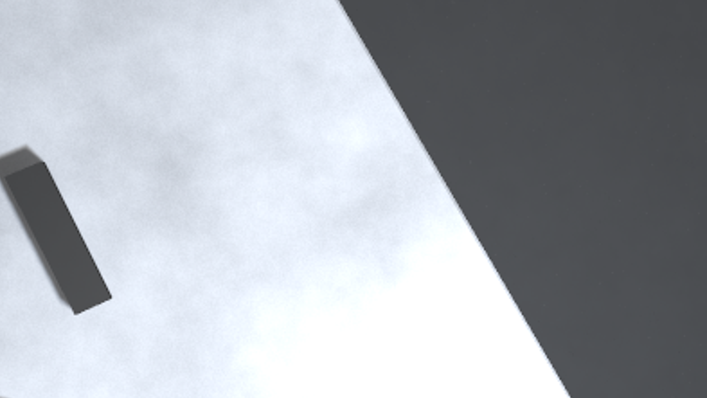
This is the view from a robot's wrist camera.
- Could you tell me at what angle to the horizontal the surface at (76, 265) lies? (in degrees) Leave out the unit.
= 0
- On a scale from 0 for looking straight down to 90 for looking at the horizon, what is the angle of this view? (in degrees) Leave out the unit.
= 12
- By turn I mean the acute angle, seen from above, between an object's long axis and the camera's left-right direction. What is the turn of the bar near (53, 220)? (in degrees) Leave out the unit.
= 66
